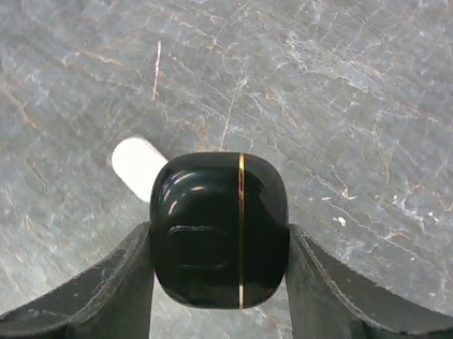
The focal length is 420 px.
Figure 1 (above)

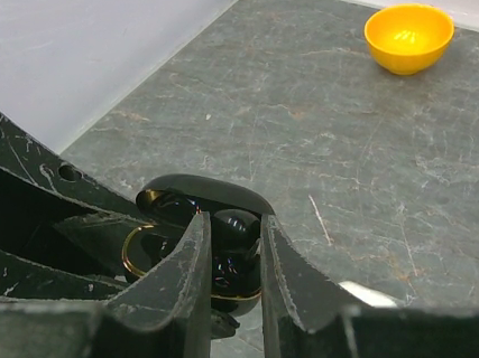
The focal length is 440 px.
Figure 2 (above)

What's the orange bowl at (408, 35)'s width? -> about 4.5in
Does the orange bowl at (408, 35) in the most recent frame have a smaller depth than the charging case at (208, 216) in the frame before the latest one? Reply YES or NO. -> NO
